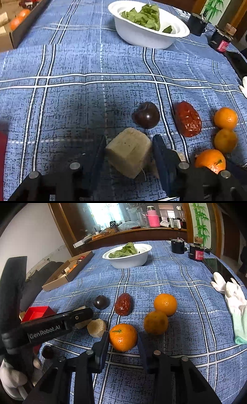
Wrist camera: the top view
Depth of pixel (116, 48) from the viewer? 8 inches
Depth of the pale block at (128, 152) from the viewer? 4 inches
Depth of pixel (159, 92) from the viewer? 7 inches
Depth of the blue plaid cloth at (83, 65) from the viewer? 7 inches
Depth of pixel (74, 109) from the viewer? 6 inches
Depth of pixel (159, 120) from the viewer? 6 inches
